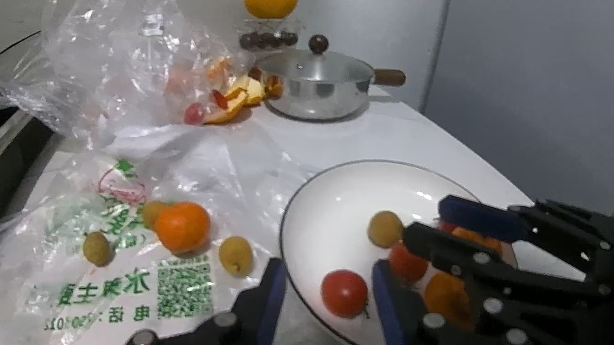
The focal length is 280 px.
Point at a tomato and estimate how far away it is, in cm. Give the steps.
Location: (344, 292)
Edges: (344, 269), (344, 318)
Size in the image = 318 − 269 = 49 px
True size ≈ 2.8 cm
Distance = focal length × true size / size in the image = 280 × 2.8 / 49 = 16.0 cm
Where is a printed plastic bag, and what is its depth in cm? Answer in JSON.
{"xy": [100, 281], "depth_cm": 15.3}
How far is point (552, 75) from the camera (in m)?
0.323
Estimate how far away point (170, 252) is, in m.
0.186
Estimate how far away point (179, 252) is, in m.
0.172
